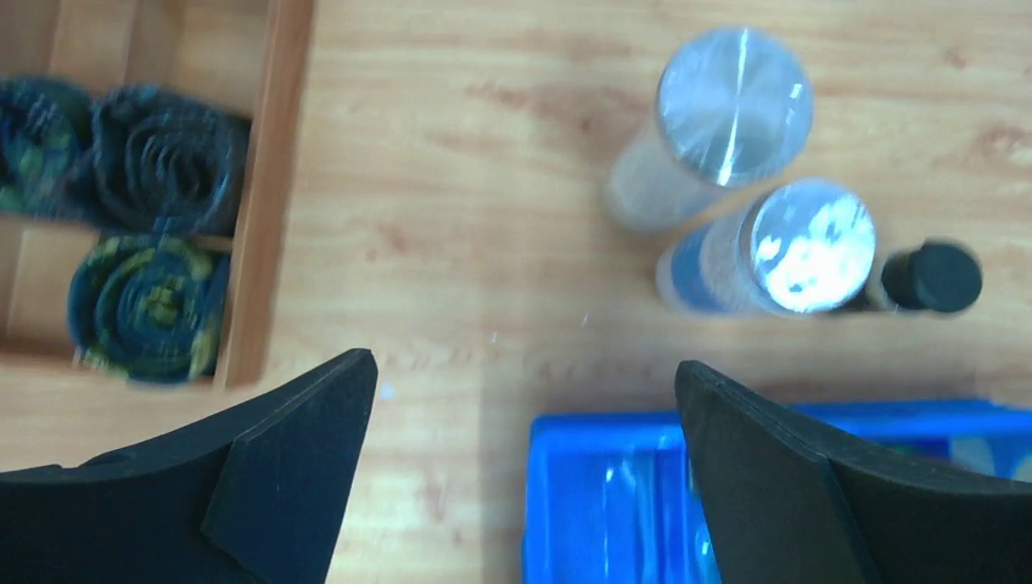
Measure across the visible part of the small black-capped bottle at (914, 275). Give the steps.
Real span ~ 3.3 cm
Edges: (914, 311), (915, 250)
Apparent span = sqrt((915 - 914)**2 + (311 - 250)**2) = 61 px
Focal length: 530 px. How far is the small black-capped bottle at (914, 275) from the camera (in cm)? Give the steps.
Depth = focal length * real span / apparent span = 530 * 3.3 / 61 = 28.7 cm
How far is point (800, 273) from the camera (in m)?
0.227
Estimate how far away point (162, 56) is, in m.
0.350
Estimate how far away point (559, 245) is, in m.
0.374
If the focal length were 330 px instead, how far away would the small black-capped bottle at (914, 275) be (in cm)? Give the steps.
Depth = focal length * real span / apparent span = 330 * 3.3 / 61 = 17.9 cm
